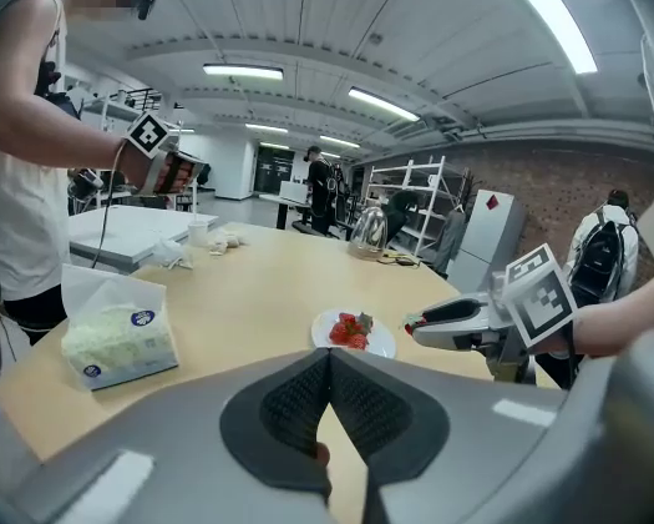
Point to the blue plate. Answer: This photo doesn't show any blue plate.
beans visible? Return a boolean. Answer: false
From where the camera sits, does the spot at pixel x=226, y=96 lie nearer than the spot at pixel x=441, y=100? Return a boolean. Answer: false
